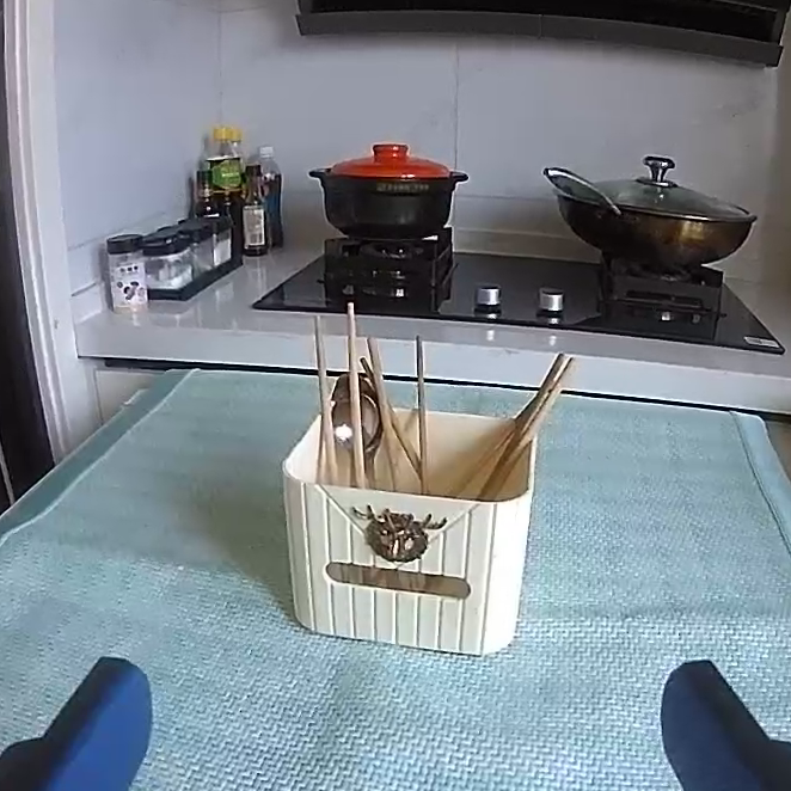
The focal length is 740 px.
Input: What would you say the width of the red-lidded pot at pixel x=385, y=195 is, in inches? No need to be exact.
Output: 8 inches or so.
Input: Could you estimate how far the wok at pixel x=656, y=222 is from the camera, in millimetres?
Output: Close to 949 millimetres.
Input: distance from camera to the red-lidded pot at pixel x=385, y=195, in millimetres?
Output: Roughly 1063 millimetres from the viewpoint.
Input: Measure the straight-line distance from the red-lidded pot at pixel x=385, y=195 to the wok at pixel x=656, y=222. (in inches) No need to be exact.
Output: Roughly 16 inches.
